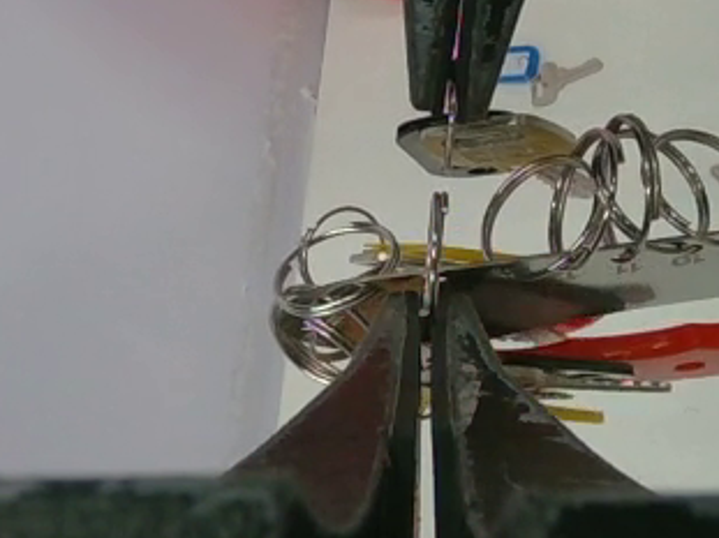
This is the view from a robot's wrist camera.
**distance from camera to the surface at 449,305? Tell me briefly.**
Approximately 0.135 metres.

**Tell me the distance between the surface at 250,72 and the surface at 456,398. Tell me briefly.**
0.653 metres

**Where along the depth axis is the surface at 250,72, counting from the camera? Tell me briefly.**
0.721 metres.

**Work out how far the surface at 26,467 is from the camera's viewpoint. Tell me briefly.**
About 0.634 metres from the camera.

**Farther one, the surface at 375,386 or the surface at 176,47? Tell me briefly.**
The surface at 176,47, I'd say.

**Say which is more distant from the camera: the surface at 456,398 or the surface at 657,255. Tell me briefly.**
I'd go with the surface at 657,255.

